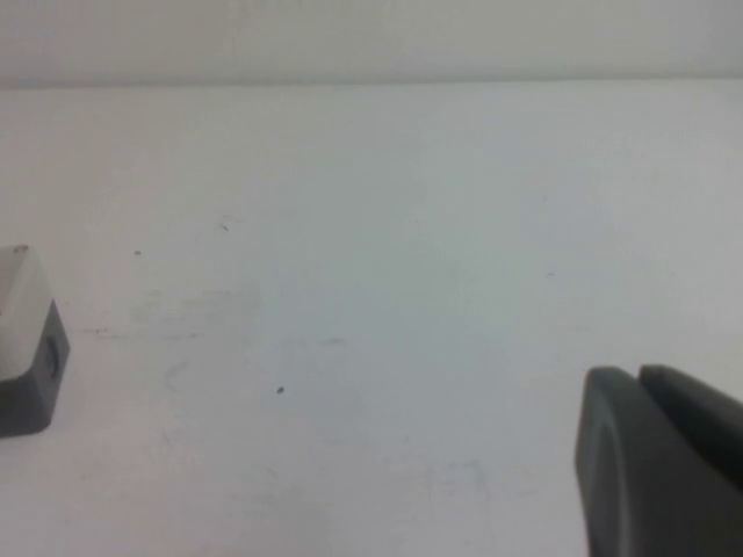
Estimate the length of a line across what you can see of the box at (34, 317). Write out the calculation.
True size ≈ 8.5 cm
Edges: (34, 253), (34, 433)
Size in pixels = 433 - 253 = 180 px
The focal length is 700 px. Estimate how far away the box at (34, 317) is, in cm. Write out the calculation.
Depth = focal length · true size / size in pixels = 700 · 8.5 / 180 = 33.1 cm
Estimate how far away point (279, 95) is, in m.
0.700
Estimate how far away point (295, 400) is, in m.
0.338
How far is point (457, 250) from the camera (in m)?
0.447
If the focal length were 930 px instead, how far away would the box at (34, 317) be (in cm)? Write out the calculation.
Depth = focal length · true size / size in pixels = 930 · 8.5 / 180 = 43.9 cm
